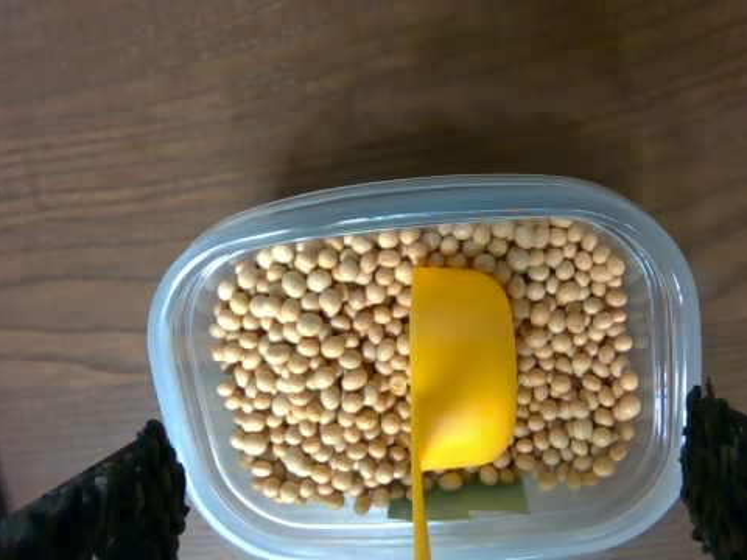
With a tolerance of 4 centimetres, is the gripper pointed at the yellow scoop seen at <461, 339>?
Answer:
yes
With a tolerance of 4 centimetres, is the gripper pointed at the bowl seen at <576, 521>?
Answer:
no
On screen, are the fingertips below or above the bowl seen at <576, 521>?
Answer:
above
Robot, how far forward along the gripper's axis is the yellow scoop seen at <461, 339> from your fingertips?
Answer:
~0.06 metres
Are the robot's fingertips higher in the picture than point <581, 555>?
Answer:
yes
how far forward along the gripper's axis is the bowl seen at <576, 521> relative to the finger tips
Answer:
~0.04 metres
